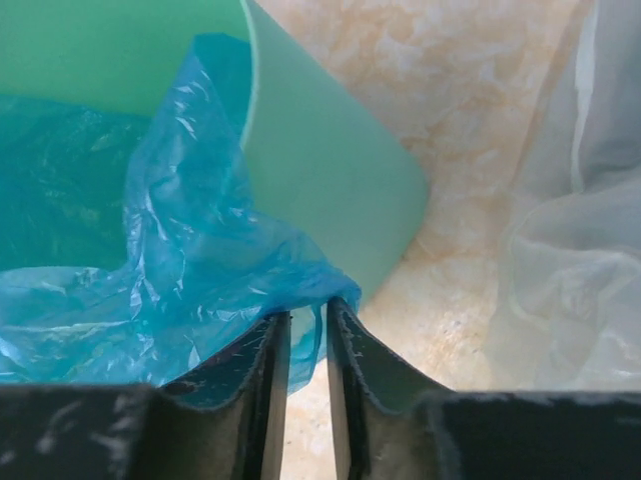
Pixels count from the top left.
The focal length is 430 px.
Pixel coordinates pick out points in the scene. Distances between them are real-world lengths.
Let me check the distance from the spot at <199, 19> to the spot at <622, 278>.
0.235 m
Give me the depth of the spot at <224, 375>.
0.080 m
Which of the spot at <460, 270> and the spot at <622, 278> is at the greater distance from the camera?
The spot at <460, 270>
